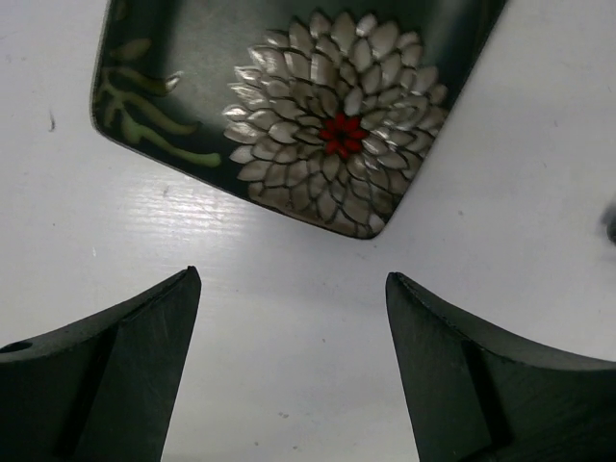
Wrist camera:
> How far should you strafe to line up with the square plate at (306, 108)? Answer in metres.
Estimate: 0.004 metres right.
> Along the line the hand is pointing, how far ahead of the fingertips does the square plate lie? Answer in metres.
0.125 metres from the fingertips.
